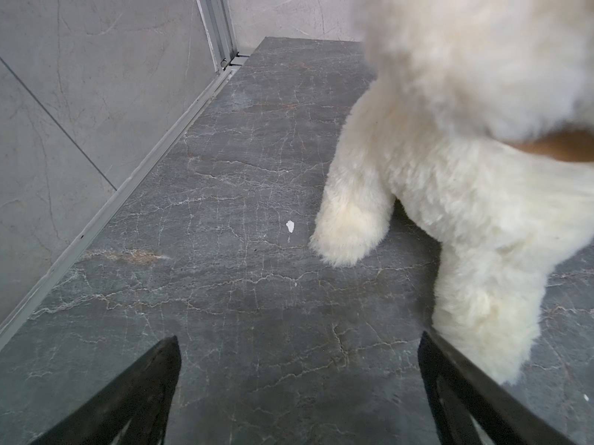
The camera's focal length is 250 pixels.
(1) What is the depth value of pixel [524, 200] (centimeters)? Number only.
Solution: 8.5
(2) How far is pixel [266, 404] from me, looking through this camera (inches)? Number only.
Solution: 5.3
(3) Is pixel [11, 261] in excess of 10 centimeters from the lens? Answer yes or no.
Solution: yes
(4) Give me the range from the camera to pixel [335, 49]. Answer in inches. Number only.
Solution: 14.0
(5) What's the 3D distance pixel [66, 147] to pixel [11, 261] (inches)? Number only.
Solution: 4.1
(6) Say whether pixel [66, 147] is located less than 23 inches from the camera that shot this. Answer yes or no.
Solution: yes
